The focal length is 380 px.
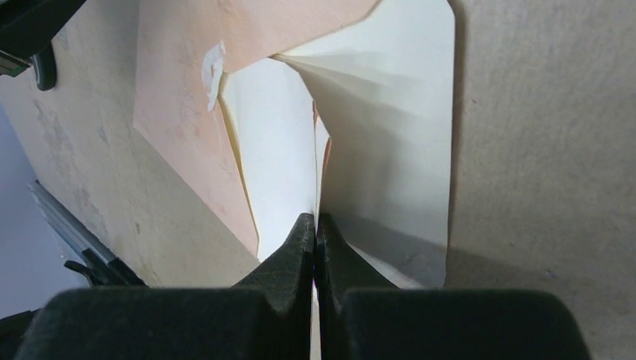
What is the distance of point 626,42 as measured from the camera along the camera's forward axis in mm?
71

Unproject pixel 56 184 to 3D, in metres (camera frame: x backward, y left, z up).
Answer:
(-0.491, 0.343, -0.006)

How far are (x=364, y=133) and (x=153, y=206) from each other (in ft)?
0.70

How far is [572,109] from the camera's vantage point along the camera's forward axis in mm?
81

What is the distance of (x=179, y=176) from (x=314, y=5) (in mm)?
152

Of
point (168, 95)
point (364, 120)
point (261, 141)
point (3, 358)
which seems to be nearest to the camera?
point (364, 120)

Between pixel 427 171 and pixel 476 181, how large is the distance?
1.4 centimetres

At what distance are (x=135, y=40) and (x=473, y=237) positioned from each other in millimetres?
183

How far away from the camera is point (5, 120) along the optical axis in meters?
0.54

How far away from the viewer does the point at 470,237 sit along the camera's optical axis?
0.368ft

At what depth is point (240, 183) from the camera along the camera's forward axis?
0.19m

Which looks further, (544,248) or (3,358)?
(3,358)

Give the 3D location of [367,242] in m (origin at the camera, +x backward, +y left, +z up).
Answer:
(-0.142, -0.019, -0.023)

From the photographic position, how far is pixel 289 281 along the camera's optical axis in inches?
3.63

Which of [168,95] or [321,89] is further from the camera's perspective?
[168,95]

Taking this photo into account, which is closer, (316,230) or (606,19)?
(606,19)

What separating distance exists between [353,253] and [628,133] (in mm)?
75

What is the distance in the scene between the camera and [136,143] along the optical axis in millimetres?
249

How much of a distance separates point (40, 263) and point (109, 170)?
49.0 cm

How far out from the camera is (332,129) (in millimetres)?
128

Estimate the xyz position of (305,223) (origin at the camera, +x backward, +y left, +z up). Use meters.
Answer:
(-0.147, 0.005, -0.017)

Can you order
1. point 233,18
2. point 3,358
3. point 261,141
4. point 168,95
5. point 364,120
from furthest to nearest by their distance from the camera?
point 3,358 → point 168,95 → point 261,141 → point 233,18 → point 364,120

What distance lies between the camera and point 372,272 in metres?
0.10
